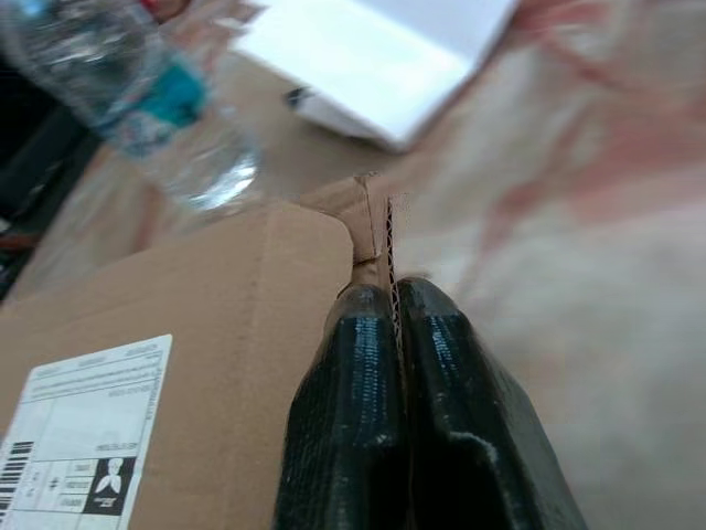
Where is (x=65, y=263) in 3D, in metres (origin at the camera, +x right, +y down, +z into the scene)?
(-0.210, 0.000, 0.327)

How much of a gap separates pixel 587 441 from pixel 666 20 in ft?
0.48

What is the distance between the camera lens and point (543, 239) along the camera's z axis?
13.0 cm

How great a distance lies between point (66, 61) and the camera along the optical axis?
174mm

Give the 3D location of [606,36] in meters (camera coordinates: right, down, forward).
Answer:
(0.093, -0.084, 0.164)

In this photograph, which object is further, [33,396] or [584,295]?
[33,396]

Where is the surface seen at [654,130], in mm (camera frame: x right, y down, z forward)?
(89, -39, 131)

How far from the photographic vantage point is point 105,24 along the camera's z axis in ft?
0.59

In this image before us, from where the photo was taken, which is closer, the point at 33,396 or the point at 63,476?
the point at 63,476

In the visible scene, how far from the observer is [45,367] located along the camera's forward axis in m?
0.15

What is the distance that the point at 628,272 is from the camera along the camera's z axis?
0.11m

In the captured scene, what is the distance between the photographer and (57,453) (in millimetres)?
127

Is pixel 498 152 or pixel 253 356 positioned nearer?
pixel 253 356

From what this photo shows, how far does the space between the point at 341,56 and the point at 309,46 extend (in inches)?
0.57

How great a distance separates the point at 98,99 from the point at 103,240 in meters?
0.16

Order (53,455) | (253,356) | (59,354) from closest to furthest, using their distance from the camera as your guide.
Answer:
(253,356) < (53,455) < (59,354)

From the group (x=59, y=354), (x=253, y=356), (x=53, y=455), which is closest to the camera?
(x=253, y=356)

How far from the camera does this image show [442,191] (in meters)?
0.16

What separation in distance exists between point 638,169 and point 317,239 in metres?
0.09

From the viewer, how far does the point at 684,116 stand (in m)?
0.13

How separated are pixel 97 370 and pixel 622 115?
0.18m

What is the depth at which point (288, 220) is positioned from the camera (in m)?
0.12
